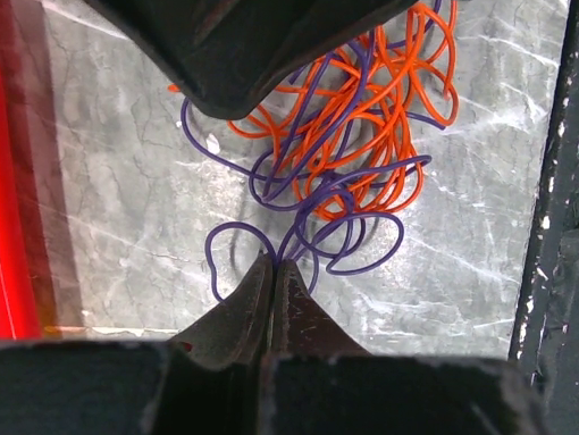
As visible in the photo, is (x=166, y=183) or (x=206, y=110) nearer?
(x=206, y=110)

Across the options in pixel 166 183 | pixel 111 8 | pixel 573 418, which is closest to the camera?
pixel 111 8

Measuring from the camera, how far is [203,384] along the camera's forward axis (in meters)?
0.04

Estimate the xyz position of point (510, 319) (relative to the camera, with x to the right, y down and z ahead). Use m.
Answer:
(0.099, 0.046, 0.197)

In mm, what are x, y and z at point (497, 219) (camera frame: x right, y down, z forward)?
(87, 1, 184)

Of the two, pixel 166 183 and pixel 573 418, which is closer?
pixel 166 183

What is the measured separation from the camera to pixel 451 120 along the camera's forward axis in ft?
0.56

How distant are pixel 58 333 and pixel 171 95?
0.12 meters

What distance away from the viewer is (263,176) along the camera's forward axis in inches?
7.08

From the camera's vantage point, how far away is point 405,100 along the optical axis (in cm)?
17.0

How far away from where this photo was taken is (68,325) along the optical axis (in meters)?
0.20

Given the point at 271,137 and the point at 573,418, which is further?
the point at 573,418

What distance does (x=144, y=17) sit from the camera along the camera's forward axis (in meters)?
0.09

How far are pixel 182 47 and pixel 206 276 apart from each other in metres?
0.12

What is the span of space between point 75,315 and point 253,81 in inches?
5.81

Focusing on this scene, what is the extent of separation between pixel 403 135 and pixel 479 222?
0.166 ft

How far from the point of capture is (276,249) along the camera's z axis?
0.622 feet

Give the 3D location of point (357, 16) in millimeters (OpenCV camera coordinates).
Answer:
(13, -37, 82)

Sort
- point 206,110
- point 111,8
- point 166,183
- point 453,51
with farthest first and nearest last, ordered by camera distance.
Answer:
point 166,183 → point 453,51 → point 206,110 → point 111,8

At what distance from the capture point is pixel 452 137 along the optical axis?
17.5cm

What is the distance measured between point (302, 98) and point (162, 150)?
0.06 metres

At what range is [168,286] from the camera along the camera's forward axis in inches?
7.70

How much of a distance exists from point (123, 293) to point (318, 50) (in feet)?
0.48
